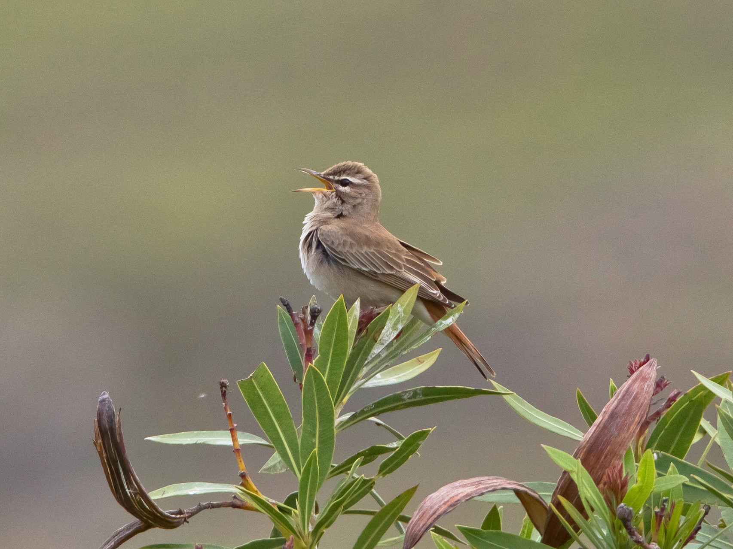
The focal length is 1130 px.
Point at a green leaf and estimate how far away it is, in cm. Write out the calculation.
Pixel: (413, 400)
Endpoints: (339, 418), (505, 392)
Span in pixels = sqrt((505 - 339)^2 + (418 - 392)^2) = 168 px
True span ≈ 8.9 cm
Depth = focal length * true span / span in pixels = 1130 * 8.9 / 168 = 59.9 cm
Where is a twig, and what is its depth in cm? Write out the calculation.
Pixel: (235, 441)
Endpoints: (221, 380), (250, 490)
Span in pixels = sqrt((250 - 221)^2 + (490 - 380)^2) = 114 px
True span ≈ 5.6 cm
Depth = focal length * true span / span in pixels = 1130 * 5.6 / 114 = 55.5 cm
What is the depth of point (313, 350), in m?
0.59
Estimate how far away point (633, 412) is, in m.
0.54
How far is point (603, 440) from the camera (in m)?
0.54
